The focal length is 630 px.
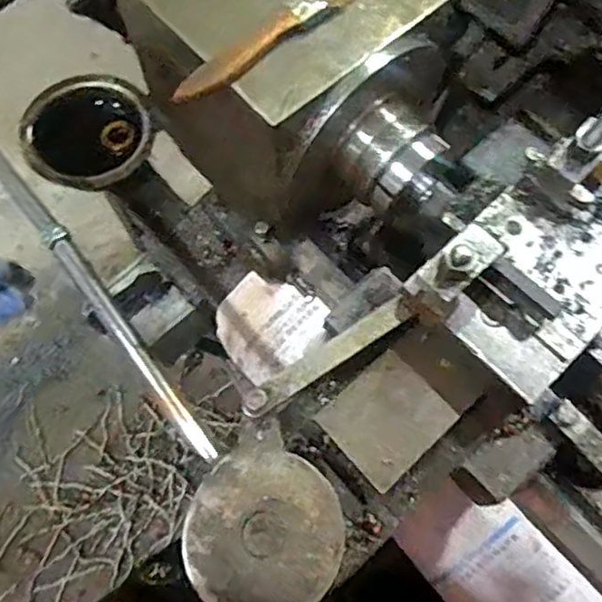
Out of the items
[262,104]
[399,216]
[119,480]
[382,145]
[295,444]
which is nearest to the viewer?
[262,104]

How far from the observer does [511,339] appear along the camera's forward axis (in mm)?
417

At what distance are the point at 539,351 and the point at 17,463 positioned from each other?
1.16m

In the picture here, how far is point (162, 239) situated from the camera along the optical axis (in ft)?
2.22

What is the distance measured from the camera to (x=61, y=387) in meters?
1.33

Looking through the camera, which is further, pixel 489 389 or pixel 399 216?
pixel 399 216

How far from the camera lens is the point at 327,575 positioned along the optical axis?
0.40 metres

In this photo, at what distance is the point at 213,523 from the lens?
1.347 ft

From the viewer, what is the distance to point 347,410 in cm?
44.0

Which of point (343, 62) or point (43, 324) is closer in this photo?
point (343, 62)

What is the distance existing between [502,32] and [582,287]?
0.27 meters

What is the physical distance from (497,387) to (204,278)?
33.5cm

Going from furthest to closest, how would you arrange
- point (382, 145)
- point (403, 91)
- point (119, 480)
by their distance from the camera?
point (119, 480)
point (403, 91)
point (382, 145)

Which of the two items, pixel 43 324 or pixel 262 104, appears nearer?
pixel 262 104

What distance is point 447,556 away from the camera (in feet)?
1.79

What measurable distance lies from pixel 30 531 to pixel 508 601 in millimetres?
999

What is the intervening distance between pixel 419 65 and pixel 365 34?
0.939ft

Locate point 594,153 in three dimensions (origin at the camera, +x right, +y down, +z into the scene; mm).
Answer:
(197, -99, 409)

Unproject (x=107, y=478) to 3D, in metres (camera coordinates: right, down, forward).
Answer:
(-0.379, 0.345, 1.272)

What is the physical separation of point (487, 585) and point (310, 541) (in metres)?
0.22

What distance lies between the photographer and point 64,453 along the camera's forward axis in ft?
4.22

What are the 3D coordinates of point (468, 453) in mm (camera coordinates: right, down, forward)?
(117, 106, 445)

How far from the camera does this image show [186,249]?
660 mm
